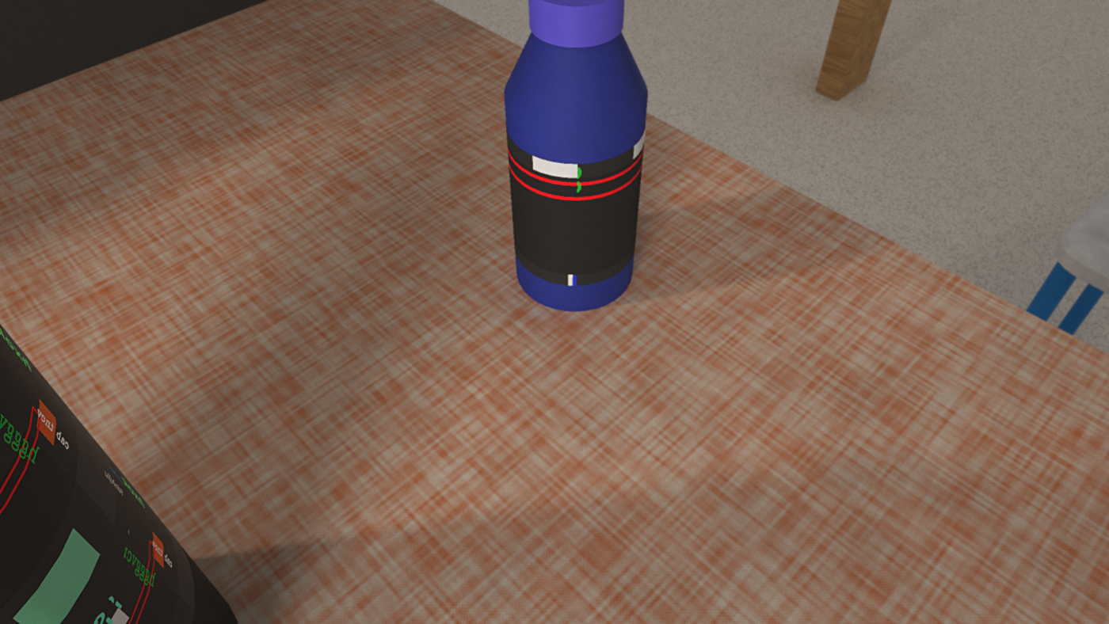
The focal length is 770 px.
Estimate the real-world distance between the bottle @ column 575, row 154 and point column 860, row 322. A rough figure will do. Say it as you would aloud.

Fourteen centimetres.

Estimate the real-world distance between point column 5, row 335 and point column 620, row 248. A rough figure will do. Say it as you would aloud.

Twenty centimetres.

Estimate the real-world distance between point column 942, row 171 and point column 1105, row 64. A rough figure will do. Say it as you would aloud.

Seventy-five centimetres.

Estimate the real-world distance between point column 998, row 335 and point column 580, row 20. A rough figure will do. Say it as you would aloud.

Twenty centimetres.

